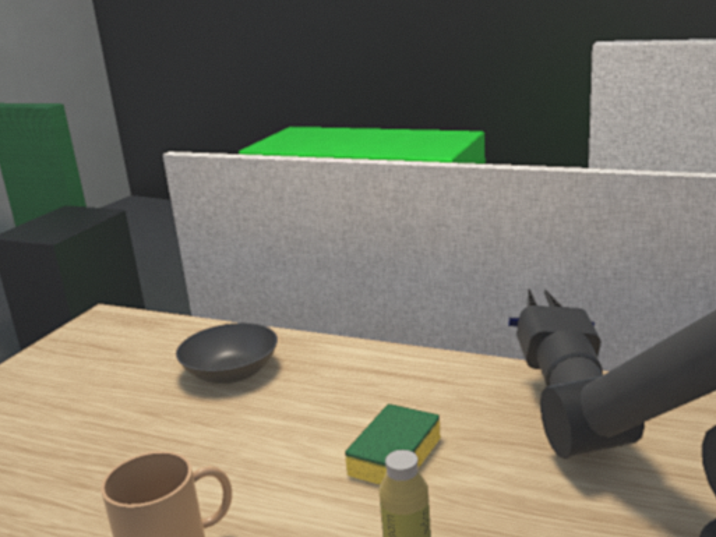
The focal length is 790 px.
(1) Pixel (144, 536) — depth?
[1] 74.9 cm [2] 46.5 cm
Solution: 1
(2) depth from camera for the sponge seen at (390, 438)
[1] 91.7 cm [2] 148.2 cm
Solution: 1
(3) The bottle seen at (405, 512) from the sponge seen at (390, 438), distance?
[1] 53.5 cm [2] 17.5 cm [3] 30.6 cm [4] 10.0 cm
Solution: 2
